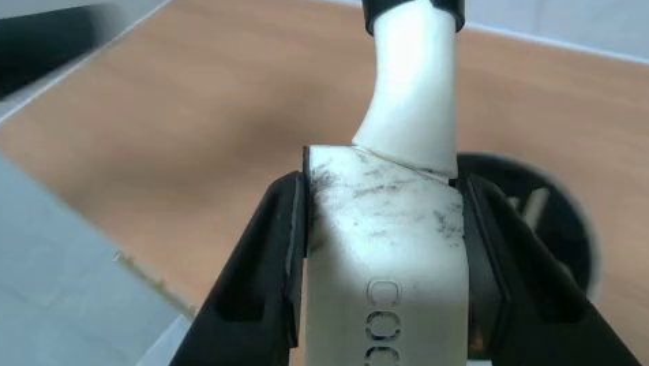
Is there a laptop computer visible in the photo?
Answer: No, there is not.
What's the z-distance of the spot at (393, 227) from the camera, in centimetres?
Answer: about 12.6 cm
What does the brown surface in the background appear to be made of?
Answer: Wood or a wood-like laminate.
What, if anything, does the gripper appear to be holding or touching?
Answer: The gripper appears to be holding a white object with raised lettering and dark smudges between its black jaws.
